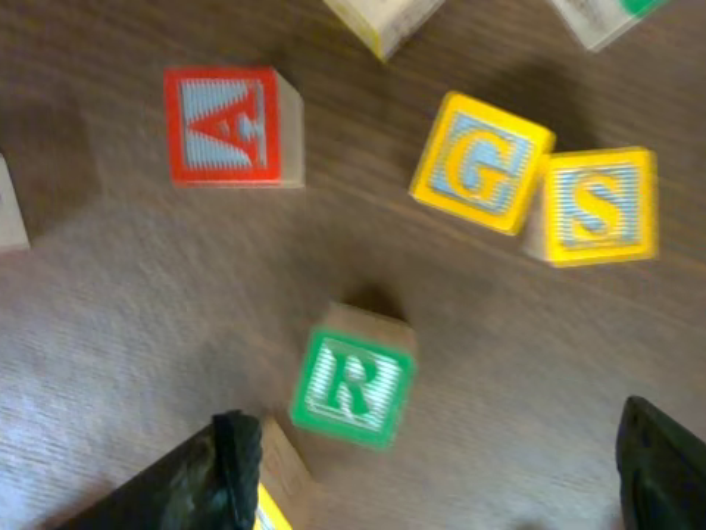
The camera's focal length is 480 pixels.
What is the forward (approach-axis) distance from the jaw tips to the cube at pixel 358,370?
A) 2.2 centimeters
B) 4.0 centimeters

B)

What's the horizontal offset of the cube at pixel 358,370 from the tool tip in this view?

Left 1.8 centimeters

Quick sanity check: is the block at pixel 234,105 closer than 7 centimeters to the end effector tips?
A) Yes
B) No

B)

